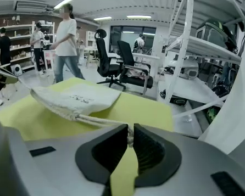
> Tell me the distance from the viewpoint to point <100, 101>. In meters, please.
Roughly 0.323 m
> For this image, determine the depth of point <193, 122>. In meters, please.
Roughly 0.858 m
> I need to know which is nearer the camera, point <195, 63> or point <89, 75>.
Point <195, 63>
> Quick one: point <196, 104> nearer the lens than point <141, 114>? (yes/no)
No
